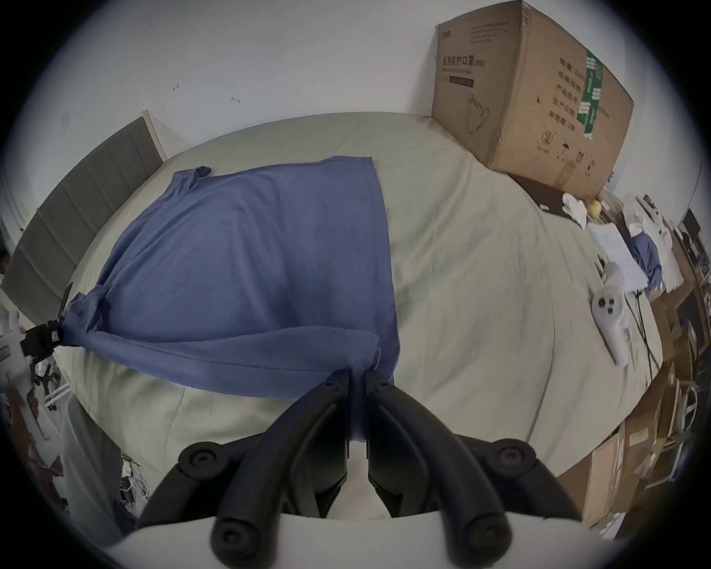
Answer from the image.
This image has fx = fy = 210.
Where along the depth axis is the spot at 524,231, counting from the camera, in centimeters?
Answer: 27.1 cm
Seen from the camera, which is farther off, the spot at 189,402 or the spot at 496,293?
Answer: The spot at 496,293
Report the depth value at the spot at 402,296. Use centimeters.
Answer: 21.0 cm
How much is the distance from the spot at 451,222 to the spot at 502,232, in centimeters?
Answer: 8.9 cm
Tell me the distance from the viewpoint to the spot at 502,232. Use centimeters.
Answer: 26.8 cm
closer to camera: the spot at 451,222 or the spot at 399,166?
Answer: The spot at 451,222
